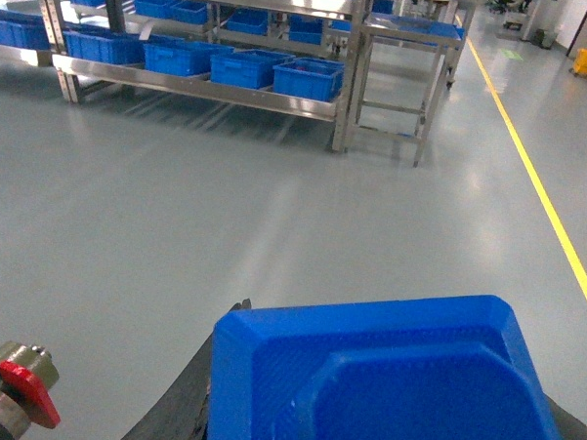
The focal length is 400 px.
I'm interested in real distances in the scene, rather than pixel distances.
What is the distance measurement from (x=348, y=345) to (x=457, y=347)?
0.017 metres

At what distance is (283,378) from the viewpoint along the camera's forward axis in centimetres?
6.3

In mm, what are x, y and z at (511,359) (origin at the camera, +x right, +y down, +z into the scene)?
(35, 23, 61)

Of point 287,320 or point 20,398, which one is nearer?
point 287,320

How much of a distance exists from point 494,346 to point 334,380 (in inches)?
1.06

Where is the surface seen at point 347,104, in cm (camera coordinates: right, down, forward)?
(33.2, -71.7, 246.7)

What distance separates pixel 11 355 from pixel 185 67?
8.105 ft

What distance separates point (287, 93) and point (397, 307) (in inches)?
97.41

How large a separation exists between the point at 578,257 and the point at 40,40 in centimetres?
352.9

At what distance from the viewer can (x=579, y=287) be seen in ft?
5.678

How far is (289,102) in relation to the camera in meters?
2.407

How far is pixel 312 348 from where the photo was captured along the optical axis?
0.064 metres

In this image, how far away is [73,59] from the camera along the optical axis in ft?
8.648

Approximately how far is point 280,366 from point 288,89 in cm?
247.1

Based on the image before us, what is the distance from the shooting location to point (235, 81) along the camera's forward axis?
2.486m

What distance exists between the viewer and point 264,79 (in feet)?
8.272

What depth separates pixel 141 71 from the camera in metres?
2.550

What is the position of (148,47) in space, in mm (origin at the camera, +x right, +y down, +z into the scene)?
(-911, -1091, 2542)

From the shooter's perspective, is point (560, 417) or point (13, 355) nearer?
point (560, 417)

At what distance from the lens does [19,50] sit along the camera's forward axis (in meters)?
2.694

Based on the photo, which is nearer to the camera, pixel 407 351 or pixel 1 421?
pixel 407 351
